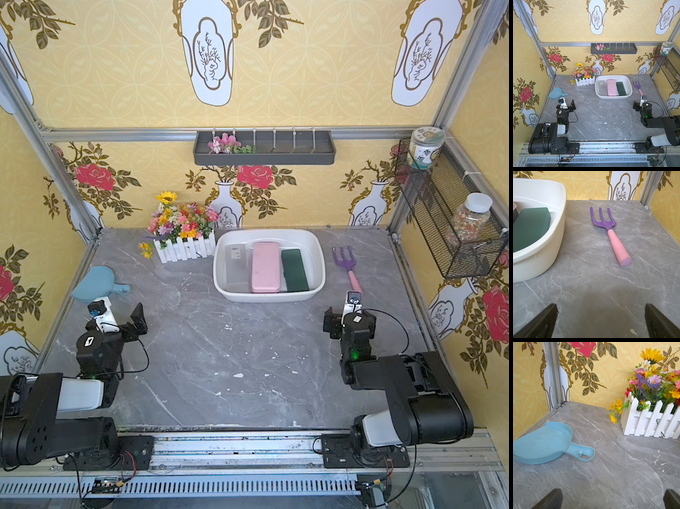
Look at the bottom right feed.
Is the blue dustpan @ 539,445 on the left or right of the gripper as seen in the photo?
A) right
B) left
B
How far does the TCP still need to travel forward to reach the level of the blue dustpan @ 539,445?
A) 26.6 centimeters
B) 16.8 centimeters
B
